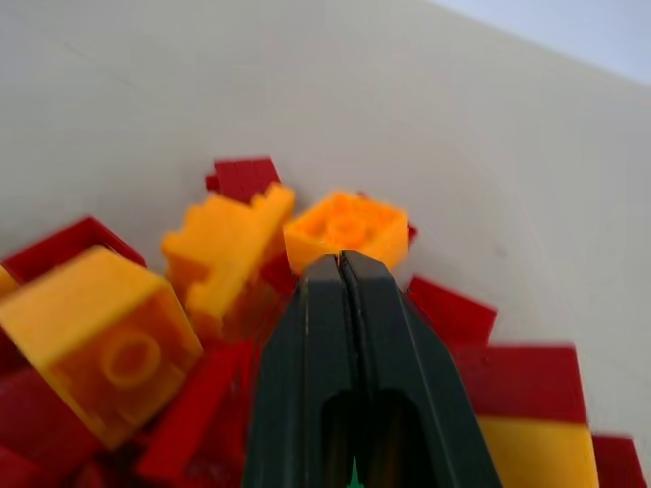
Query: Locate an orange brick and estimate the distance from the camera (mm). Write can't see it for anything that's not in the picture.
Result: x=346, y=229, 139 mm
